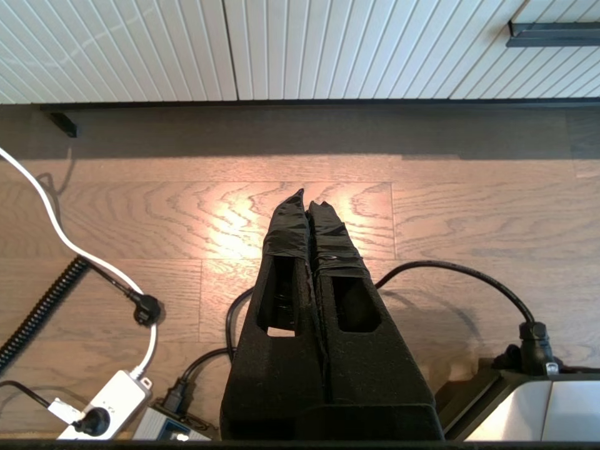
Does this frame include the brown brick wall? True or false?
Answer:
False.
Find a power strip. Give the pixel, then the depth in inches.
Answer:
[111, 404], 22 in
